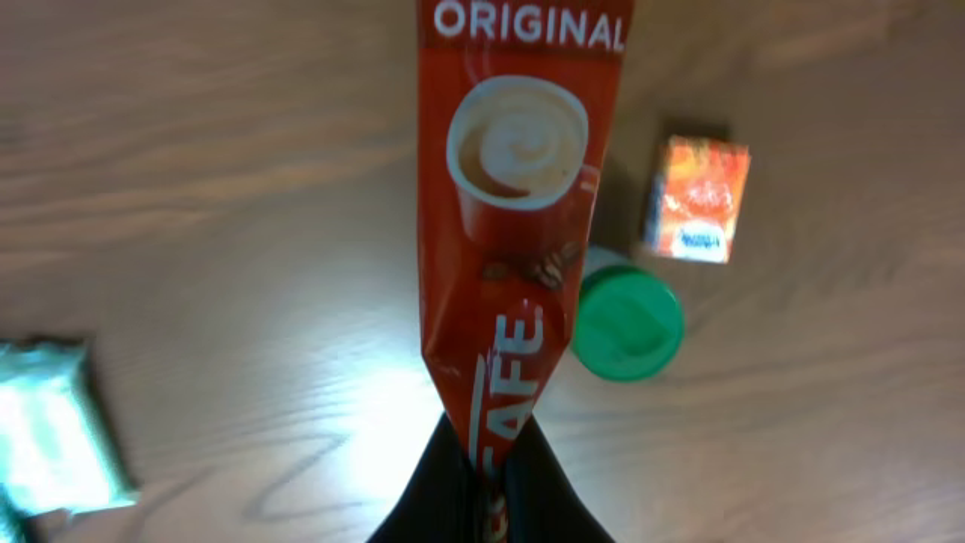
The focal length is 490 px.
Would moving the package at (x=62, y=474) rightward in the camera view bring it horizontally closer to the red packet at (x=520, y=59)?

yes

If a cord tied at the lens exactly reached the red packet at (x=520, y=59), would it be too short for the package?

yes

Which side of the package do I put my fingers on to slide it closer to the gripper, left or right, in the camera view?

left

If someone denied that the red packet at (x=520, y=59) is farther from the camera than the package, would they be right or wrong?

right

